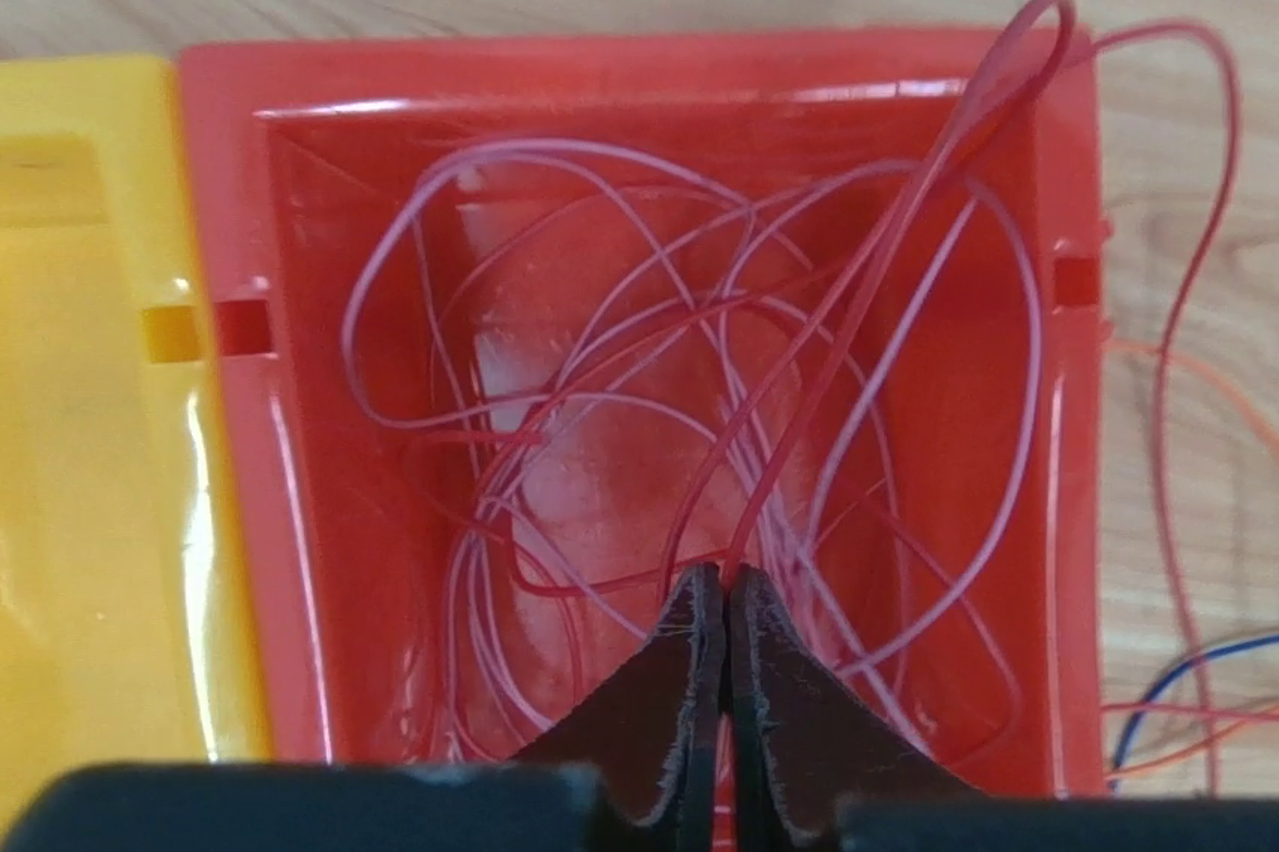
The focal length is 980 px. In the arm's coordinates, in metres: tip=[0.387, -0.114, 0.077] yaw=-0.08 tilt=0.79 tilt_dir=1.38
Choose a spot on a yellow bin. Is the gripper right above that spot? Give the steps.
Yellow bin: pixel (9, 632)
Where the gripper would land: (697, 534)
Offset right in the image ≈ -0.144 m
Offset up in the image ≈ -0.020 m
Image right, in the arm's axes = (cos(yaw), sin(yaw)) = (cos(-0.08), sin(-0.08)) = (0.997, -0.080)
Image up, in the arm's axes = (-sin(yaw), cos(yaw)) = (0.080, 0.997)
Move = offset right × image right + offset up × image up = -0.144 × (0.997, -0.080) + (-0.020) × (0.080, 0.997) = (-0.145, -0.008) m
Target = tip + move = (0.387, -0.114) + (-0.145, -0.008) = (0.242, -0.122) m
Distance to move = √((-0.145)² + (-0.008)²) = 0.145 m
Lined up (within 0.02 m)? 0.145 ≥ 0.02, so no
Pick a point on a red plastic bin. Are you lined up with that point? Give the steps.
Red plastic bin: pixel (322, 119)
Where the gripper would land: (697, 534)
Offset right in the image ≈ -0.053 m
Offset up in the image ≈ 0.066 m
Image right, in the arm's axes = (cos(yaw), sin(yaw)) = (cos(-0.08), sin(-0.08)) = (0.997, -0.080)
Image up, in the arm's axes = (-sin(yaw), cos(yaw)) = (0.080, 0.997)
Move = offset right × image right + offset up × image up = -0.053 × (0.997, -0.080) + 0.066 × (0.080, 0.997) = (-0.048, 0.070) m
Target = tip + move = (0.387, -0.114) + (-0.048, 0.070) = (0.339, -0.044) m
Distance to move = √((-0.048)² + 0.070²) = 0.085 m
Lined up (within 0.02 m)? 0.085 ≥ 0.02, so no
